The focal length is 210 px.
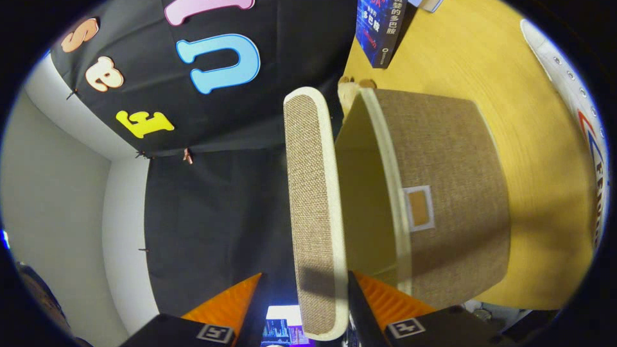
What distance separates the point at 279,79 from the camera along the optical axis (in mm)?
814

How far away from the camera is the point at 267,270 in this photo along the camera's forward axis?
3.112 ft

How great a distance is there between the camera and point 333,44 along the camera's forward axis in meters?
0.64

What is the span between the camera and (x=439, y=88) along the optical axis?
27.3 centimetres

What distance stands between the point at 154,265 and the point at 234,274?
1.799 feet

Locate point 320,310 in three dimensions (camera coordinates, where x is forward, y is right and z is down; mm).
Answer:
(116, 8, 108)

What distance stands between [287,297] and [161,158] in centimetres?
127.6

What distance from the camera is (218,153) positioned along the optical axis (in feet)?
3.97

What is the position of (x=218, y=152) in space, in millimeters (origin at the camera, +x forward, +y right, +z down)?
(1214, -552, -153)

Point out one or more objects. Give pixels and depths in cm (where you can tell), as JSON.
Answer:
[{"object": "storage box", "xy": [443, 199], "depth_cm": 15.5}, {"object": "wooden worktop", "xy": [469, 45]}, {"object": "lit screen", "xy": [285, 342]}, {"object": "dark blue book", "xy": [379, 20]}, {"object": "white shoe", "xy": [582, 110]}]

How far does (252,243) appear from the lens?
3.290ft

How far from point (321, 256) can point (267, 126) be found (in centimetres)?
109.9

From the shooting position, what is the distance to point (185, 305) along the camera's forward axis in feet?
2.66

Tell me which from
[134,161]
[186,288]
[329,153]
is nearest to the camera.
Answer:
[329,153]

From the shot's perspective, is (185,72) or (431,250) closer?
(431,250)

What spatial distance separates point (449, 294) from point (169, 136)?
1.37 meters

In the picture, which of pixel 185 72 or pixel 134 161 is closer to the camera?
pixel 185 72

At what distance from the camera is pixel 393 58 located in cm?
38.5
